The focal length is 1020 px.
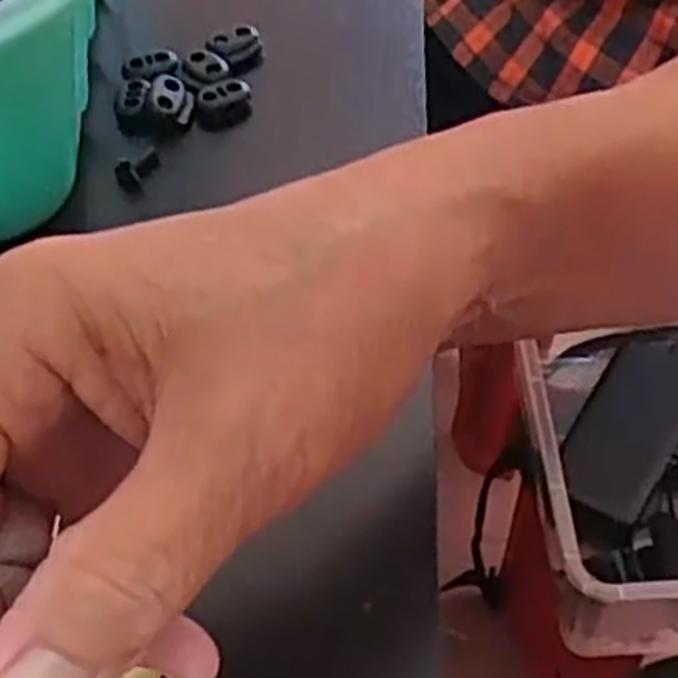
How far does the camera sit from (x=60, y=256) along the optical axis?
0.174m

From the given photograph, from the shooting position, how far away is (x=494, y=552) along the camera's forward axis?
1.129 m

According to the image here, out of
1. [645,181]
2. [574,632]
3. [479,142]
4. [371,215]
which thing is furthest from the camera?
[574,632]

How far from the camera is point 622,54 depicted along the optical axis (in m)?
0.758

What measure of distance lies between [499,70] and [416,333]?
636 mm

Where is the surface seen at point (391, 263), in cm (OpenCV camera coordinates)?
(1.0, -1.4, 19.0)

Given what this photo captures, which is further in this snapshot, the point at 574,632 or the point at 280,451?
the point at 574,632

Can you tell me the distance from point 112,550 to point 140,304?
4.1 cm

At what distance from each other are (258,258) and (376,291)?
0.023 metres

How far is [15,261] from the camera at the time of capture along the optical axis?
6.96 inches

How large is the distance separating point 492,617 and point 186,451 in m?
0.912

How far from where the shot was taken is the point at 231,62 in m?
0.411

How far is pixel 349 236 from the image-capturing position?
0.617 ft

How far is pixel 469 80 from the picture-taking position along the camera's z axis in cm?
79.3

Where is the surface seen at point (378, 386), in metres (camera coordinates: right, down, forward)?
(0.007, 0.008, 0.182)

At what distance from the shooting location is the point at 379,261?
189mm

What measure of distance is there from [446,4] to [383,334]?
0.655 metres

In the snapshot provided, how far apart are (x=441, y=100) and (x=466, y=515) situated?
1.390 ft

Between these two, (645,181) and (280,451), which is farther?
(645,181)

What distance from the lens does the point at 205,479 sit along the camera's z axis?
0.167 m

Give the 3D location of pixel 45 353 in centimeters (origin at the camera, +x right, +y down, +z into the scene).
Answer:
(-4.8, 0.2, 16.8)

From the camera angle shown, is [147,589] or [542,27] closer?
[147,589]

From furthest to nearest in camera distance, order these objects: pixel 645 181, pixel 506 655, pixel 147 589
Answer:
pixel 506 655 > pixel 645 181 > pixel 147 589
